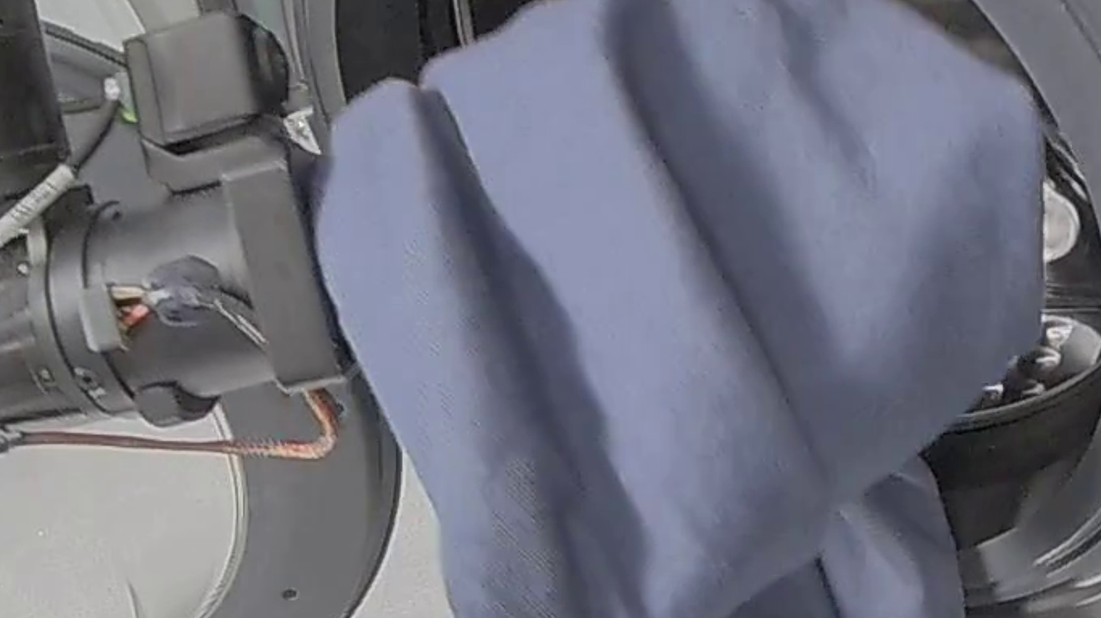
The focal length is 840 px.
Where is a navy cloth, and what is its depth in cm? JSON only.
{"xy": [672, 269], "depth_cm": 15.1}
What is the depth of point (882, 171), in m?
0.155
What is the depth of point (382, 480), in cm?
43.1
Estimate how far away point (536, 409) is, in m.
0.159
